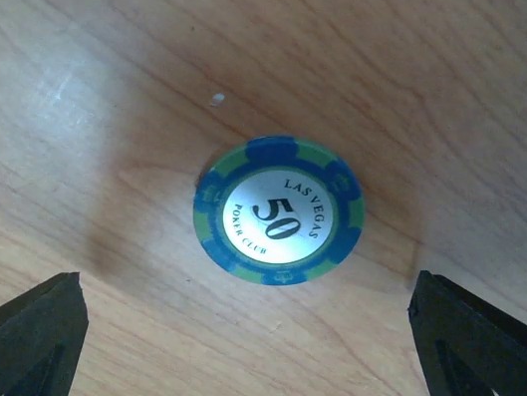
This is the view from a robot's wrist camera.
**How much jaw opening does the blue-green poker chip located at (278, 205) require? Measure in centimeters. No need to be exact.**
Approximately 4 centimeters.

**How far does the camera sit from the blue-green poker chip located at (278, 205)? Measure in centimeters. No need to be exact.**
Approximately 9 centimeters.

